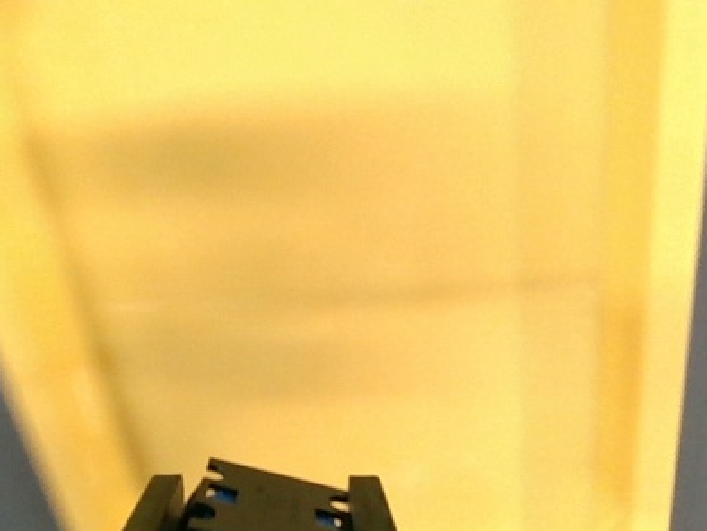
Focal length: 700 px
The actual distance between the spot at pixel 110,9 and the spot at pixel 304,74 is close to 7.2 centimetres.
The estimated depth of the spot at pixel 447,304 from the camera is 27.9 centimetres.
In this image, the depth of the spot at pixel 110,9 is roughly 23.9 centimetres.
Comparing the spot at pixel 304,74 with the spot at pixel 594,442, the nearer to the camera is the spot at pixel 304,74.
